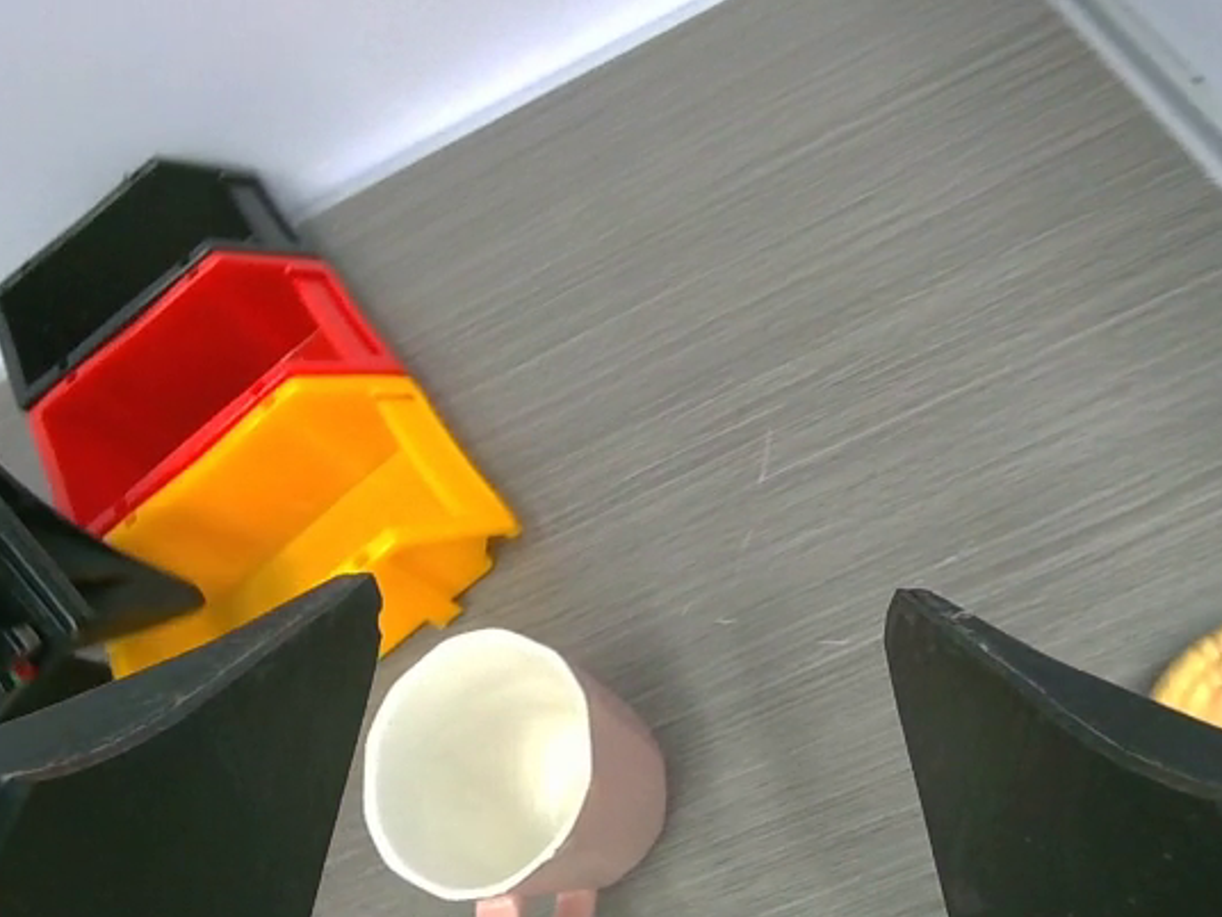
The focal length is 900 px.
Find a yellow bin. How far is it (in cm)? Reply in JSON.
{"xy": [338, 477], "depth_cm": 47.9}
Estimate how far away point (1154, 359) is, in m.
0.380
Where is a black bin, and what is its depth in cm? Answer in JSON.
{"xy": [71, 299], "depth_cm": 56.6}
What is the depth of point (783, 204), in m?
0.480
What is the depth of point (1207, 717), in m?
0.301
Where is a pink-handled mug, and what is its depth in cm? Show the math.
Location: (511, 774)
Edges: (427, 657), (591, 912)
Size in the image = √((591 - 427)² + (912 - 657)²) = 303 px
True size ≈ 10.9 cm
Depth = focal length · true size / size in the image = 900 · 10.9 / 303 = 32.4 cm
